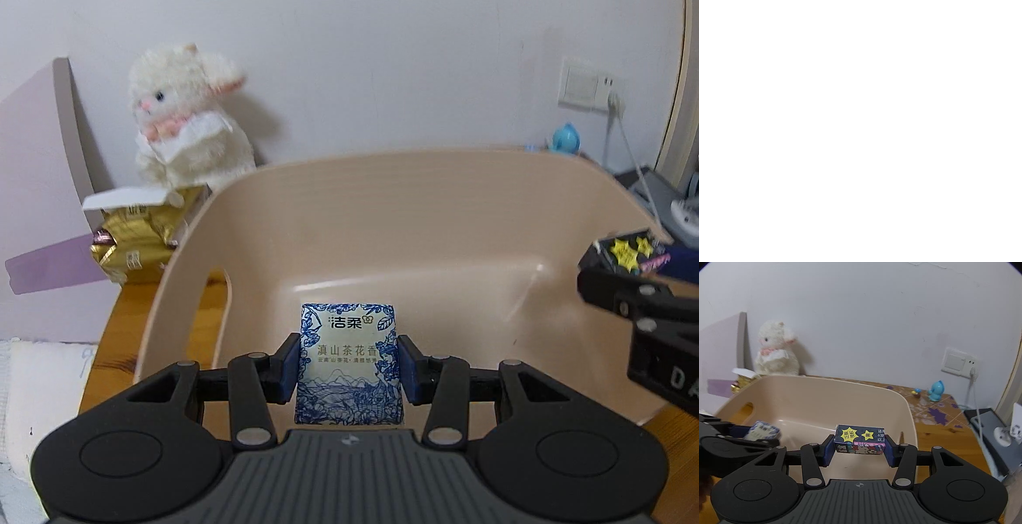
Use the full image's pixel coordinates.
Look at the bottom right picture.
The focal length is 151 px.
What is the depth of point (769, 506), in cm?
3.7
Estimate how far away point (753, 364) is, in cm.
54.5
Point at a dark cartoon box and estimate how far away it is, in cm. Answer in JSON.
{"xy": [860, 442], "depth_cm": 12.7}
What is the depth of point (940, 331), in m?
0.406
